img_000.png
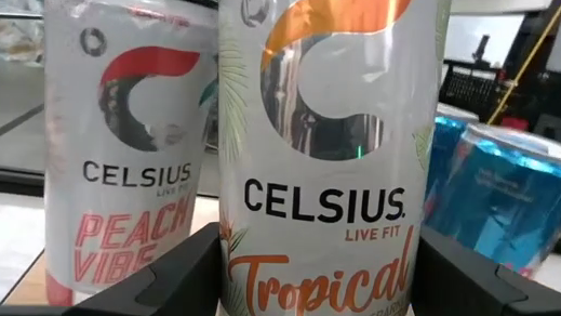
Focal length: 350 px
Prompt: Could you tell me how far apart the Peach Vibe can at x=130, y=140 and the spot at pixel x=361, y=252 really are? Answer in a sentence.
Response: In the real scene, the Peach Vibe can at x=130, y=140 and the spot at pixel x=361, y=252 are separated by 79 millimetres, point to point.

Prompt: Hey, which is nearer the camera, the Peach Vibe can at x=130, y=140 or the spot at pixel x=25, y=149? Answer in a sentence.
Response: Of the Peach Vibe can at x=130, y=140 and the spot at pixel x=25, y=149, the one in front from the camera's view is the Peach Vibe can at x=130, y=140.

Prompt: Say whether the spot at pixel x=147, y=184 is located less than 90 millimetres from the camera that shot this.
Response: no

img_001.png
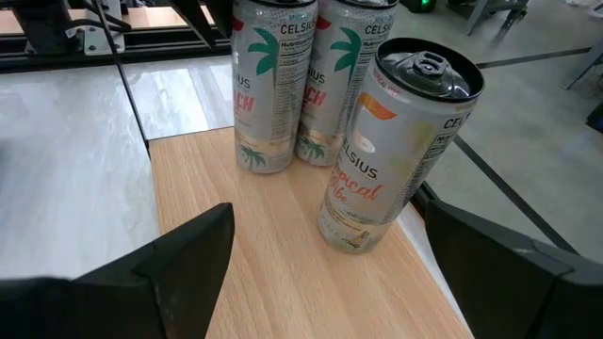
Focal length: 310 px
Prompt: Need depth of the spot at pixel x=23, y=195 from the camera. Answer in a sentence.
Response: The estimated depth of the spot at pixel x=23, y=195 from the camera is 292 millimetres.

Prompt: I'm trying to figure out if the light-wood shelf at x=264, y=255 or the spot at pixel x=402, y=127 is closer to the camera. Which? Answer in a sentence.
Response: Measured from the camera, the closer of the light-wood shelf at x=264, y=255 and the spot at pixel x=402, y=127 is the spot at pixel x=402, y=127.

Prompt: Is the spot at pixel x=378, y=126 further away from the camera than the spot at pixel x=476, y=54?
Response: no

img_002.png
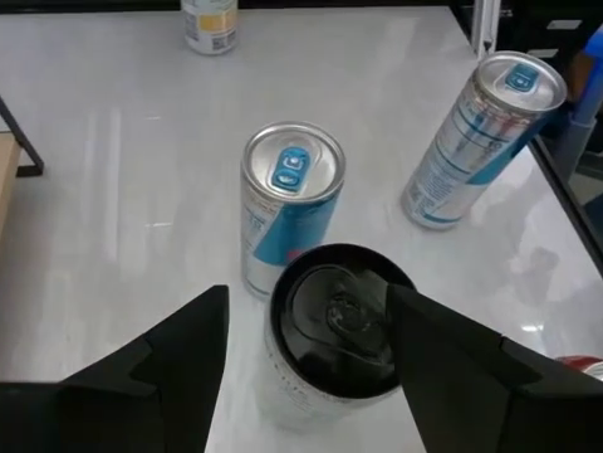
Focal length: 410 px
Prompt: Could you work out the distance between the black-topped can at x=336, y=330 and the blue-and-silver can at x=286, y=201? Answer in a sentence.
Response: A straight line from the black-topped can at x=336, y=330 to the blue-and-silver can at x=286, y=201 would be 74 millimetres long.

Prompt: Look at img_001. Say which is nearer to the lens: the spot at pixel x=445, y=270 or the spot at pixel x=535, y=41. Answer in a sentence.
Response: Of the spot at pixel x=445, y=270 and the spot at pixel x=535, y=41, the shallower in depth is the spot at pixel x=445, y=270.

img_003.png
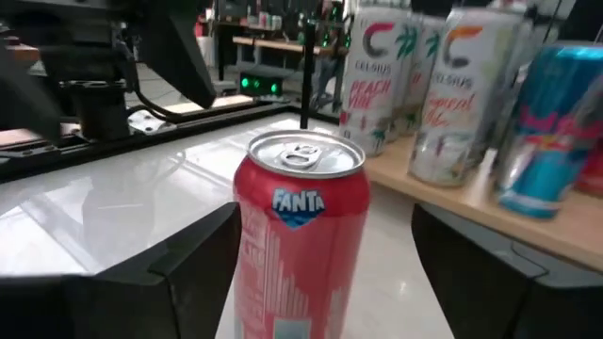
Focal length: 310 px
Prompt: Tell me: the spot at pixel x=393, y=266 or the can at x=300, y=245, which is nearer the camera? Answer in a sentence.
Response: Comparing how far the spot at pixel x=393, y=266 and the can at x=300, y=245 are from the camera, the nearer is the can at x=300, y=245.

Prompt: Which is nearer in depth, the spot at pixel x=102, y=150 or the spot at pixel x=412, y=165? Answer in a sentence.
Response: In the depth comparison of the spot at pixel x=102, y=150 and the spot at pixel x=412, y=165, the closer one is the spot at pixel x=412, y=165.

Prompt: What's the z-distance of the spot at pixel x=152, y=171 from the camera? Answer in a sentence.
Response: The distance between the lens and the spot at pixel x=152, y=171 is 392 millimetres.

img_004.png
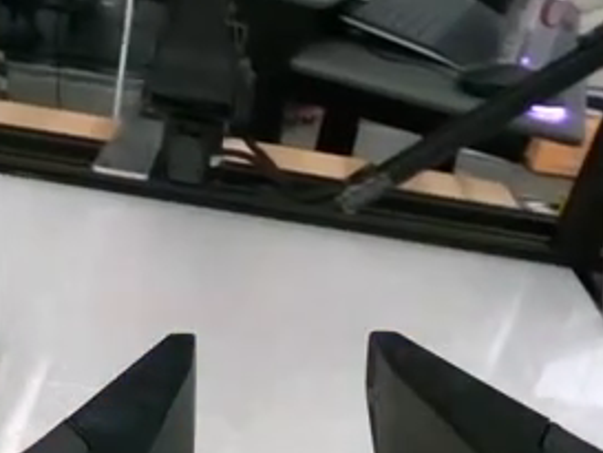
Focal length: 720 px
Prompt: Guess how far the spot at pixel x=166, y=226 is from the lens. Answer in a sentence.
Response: The distance from the camera to the spot at pixel x=166, y=226 is 601 millimetres.

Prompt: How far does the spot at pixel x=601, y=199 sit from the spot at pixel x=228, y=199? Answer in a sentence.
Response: The actual distance between the spot at pixel x=228, y=199 and the spot at pixel x=601, y=199 is close to 326 millimetres.

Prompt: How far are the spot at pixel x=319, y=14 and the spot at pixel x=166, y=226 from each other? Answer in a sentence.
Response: Measured point to point, the spot at pixel x=319, y=14 and the spot at pixel x=166, y=226 are 434 millimetres apart.

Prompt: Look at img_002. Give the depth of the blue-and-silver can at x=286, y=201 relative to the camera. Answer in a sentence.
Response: Relative to the camera, the blue-and-silver can at x=286, y=201 sits at a depth of 190 millimetres.

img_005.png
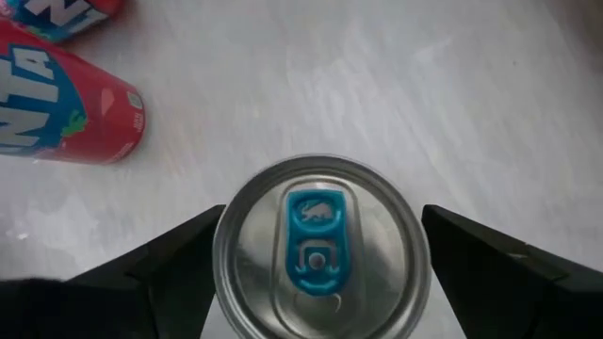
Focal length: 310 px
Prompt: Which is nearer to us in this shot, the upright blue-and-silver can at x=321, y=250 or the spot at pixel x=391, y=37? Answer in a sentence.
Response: In this photo, of the upright blue-and-silver can at x=321, y=250 and the spot at pixel x=391, y=37, the one closer to the camera is the upright blue-and-silver can at x=321, y=250.

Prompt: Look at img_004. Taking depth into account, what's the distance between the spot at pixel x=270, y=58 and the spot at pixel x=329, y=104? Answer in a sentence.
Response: The 3D distance between the spot at pixel x=270, y=58 and the spot at pixel x=329, y=104 comes to 97 millimetres.

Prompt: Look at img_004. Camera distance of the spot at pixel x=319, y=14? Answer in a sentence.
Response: The spot at pixel x=319, y=14 is at a depth of 915 millimetres.

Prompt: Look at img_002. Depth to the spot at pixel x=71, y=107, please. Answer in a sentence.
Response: Measured from the camera, the spot at pixel x=71, y=107 is 369 millimetres away.

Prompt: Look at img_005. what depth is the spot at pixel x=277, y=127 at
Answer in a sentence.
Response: The spot at pixel x=277, y=127 appears at a camera distance of 219 millimetres.

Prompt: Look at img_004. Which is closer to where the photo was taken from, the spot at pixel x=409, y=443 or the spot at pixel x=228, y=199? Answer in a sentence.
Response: Between the spot at pixel x=409, y=443 and the spot at pixel x=228, y=199, the lens is nearest to the spot at pixel x=409, y=443.

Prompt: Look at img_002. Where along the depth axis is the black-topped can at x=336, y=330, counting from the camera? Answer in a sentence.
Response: In camera coordinates, the black-topped can at x=336, y=330 has a depth of 135 millimetres.

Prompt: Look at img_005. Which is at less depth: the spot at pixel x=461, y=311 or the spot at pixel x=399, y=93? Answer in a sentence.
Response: Between the spot at pixel x=399, y=93 and the spot at pixel x=461, y=311, the nearer to the camera turns out to be the spot at pixel x=461, y=311.

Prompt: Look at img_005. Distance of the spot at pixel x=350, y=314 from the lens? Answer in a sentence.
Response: In camera coordinates, the spot at pixel x=350, y=314 has a depth of 75 millimetres.

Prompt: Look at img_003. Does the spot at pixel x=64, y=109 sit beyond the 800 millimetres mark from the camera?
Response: no

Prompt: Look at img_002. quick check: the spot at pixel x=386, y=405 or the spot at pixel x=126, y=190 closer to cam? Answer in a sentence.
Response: The nearer to the camera, of the spot at pixel x=386, y=405 and the spot at pixel x=126, y=190, is the spot at pixel x=386, y=405.

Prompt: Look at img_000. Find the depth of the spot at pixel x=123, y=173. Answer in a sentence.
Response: Relative to the camera, the spot at pixel x=123, y=173 sits at a depth of 112 millimetres.

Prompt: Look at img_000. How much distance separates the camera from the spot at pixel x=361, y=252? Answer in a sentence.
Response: The z-distance from the camera to the spot at pixel x=361, y=252 is 70 millimetres.

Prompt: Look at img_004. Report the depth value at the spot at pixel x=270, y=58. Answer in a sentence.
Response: The estimated depth of the spot at pixel x=270, y=58 from the camera is 916 millimetres.

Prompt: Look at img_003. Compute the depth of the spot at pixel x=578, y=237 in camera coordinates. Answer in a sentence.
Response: Along the camera's viewing axis, the spot at pixel x=578, y=237 is 237 millimetres out.

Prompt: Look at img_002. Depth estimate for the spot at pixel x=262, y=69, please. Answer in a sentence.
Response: Seen from the camera, the spot at pixel x=262, y=69 lies at a depth of 427 millimetres.

